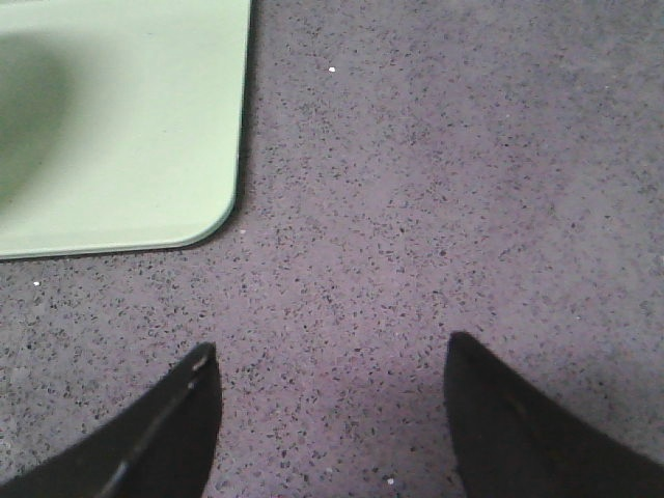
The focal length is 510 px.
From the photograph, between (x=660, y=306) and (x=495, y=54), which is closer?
(x=660, y=306)

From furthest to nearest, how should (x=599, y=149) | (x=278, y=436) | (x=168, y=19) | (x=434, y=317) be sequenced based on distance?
(x=168, y=19)
(x=599, y=149)
(x=434, y=317)
(x=278, y=436)

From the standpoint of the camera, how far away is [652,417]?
232 mm

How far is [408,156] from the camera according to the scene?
320mm

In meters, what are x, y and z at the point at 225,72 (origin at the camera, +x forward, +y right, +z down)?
(0.372, -0.075, -0.120)

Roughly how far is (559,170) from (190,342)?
23.2 centimetres

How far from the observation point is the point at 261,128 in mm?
345

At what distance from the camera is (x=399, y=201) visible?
0.30m

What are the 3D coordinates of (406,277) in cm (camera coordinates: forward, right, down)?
(27.9, 4.2, 2.2)

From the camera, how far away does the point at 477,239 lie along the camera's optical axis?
28.6 centimetres

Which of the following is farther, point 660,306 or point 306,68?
point 306,68

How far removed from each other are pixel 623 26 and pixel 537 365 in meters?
0.26

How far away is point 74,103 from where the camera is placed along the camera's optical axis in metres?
0.37

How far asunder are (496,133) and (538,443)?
0.913 feet

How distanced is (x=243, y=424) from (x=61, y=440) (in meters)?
0.09

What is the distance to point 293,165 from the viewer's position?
32.6 centimetres

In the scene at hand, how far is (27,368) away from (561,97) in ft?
1.16

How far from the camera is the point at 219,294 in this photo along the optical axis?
0.29 m

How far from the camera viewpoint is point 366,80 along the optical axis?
357 millimetres

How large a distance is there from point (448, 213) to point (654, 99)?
15.4 cm

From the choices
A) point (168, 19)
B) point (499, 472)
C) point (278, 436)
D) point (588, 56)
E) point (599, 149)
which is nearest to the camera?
point (499, 472)

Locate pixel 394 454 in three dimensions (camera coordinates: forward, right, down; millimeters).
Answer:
(236, 30, 100)

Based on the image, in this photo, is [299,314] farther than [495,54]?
No
